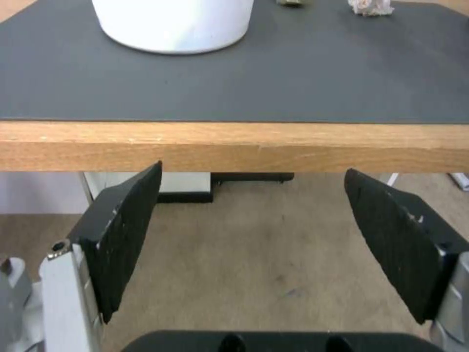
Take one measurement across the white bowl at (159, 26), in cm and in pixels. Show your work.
Real size ≈ 16.6 cm
Endpoints: (101, 26), (247, 26)
Size in the image = 247 - 101 = 146 px
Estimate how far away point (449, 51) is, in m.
0.34
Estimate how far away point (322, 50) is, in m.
0.31
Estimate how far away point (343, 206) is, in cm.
125.7
